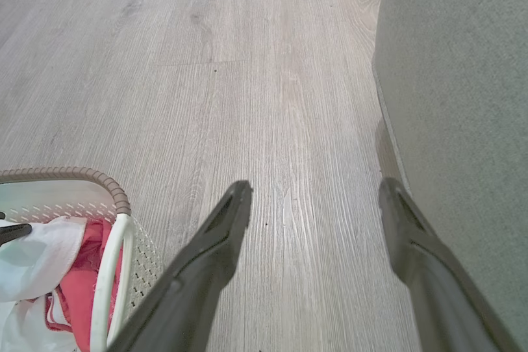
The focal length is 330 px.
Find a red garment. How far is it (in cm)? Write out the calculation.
Pixel: (76, 287)
Edge pixels: (71, 331), (90, 220)
Apparent size = √((90 - 71)² + (331 - 220)²) = 113 px
Actual size ≈ 10.3 cm
Distance = focal length · actual size / apparent size = 330 · 10.3 / 113 = 30.1 cm
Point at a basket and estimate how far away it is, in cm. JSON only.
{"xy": [39, 194], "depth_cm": 32.3}
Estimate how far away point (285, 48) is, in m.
0.663
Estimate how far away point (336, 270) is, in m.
0.400
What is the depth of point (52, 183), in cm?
31.9
